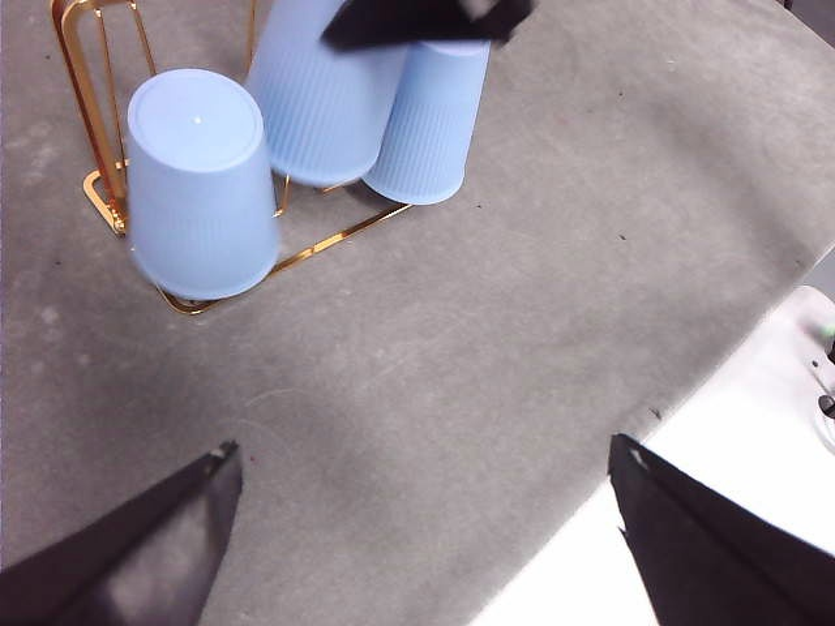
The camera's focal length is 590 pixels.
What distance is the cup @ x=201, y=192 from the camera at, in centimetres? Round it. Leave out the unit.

27

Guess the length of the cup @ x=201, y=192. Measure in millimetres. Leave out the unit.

117

